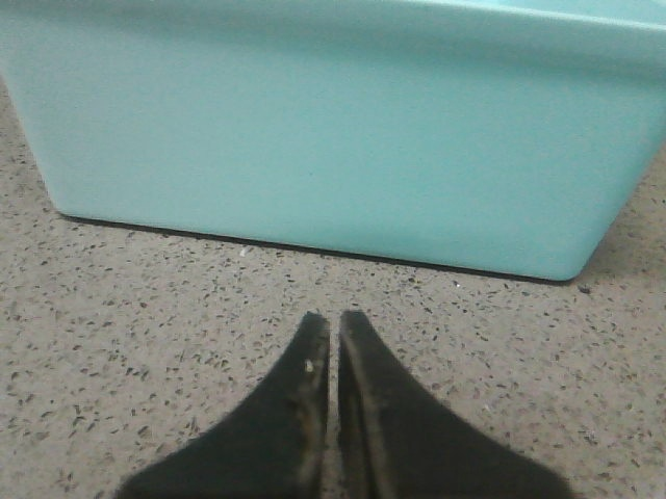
Give the depth of point (52,80) relative to the camera.
17.2 cm
Of point (297,339) and point (128,357), is the latter farther from the camera? True or false?
true
So how far away from us is point (607,414) in this picture?
16.7 cm
Between point (625,141) and point (272,375), which is nearer the lens?
point (272,375)
Please estimate how far point (481,335) lies from point (607,414).
4.6 cm
What distance is point (481,335) from the camera at?
19.0 cm
